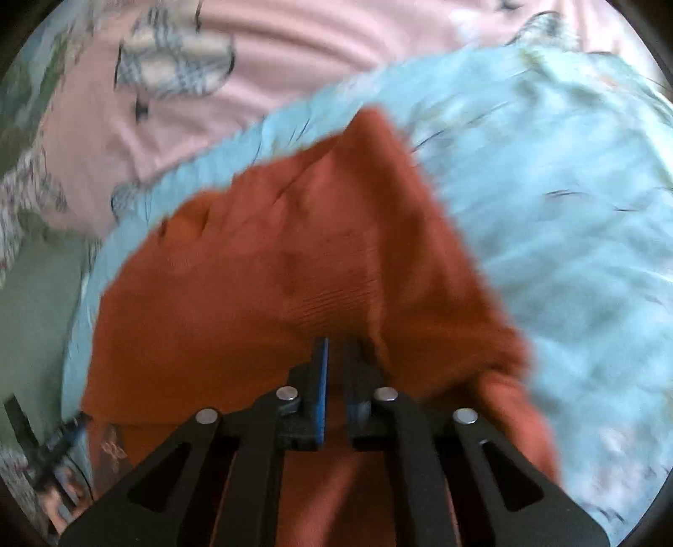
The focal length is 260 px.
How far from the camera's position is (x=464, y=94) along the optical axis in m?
0.187

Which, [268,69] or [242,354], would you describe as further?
[268,69]

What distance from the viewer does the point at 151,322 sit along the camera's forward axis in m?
0.225

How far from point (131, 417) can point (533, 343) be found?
0.326m

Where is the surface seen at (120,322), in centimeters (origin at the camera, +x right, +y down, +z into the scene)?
(-27.9, 5.9, 25.2)

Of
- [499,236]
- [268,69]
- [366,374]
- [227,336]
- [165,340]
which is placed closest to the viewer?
[366,374]

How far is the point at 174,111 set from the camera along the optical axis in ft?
0.867

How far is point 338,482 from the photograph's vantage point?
8.8 cm

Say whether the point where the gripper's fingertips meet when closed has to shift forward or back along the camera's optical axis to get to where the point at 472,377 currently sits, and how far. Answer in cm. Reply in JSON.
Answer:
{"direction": "back", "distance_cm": 4.2}

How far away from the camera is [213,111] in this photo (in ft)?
0.936

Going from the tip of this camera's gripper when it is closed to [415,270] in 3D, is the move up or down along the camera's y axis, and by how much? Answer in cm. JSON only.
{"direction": "up", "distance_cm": 4.0}

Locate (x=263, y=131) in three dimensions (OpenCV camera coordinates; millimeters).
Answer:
(-89, -187, 287)

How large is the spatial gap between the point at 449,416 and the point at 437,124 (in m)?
0.210

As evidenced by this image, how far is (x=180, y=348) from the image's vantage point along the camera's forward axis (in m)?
0.193

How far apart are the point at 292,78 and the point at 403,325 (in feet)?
1.072

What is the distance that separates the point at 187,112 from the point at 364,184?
0.308 metres

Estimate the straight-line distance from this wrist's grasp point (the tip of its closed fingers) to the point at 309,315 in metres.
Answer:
0.031

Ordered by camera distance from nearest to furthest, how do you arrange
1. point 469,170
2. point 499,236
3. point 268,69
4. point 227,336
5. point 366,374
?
point 366,374
point 499,236
point 469,170
point 227,336
point 268,69

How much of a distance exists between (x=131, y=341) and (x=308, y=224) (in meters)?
0.245

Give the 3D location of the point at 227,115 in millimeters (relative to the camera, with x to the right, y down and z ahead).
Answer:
(-151, -233, 297)

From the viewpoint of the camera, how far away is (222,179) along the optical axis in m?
0.289

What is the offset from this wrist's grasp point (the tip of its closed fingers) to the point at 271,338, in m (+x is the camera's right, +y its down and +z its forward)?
(-0.041, 0.002, 0.031)

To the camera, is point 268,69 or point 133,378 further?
point 268,69

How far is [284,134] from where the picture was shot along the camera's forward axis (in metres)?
0.275

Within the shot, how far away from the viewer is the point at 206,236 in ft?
0.724

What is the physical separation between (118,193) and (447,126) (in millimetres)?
558

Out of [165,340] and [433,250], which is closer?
[433,250]
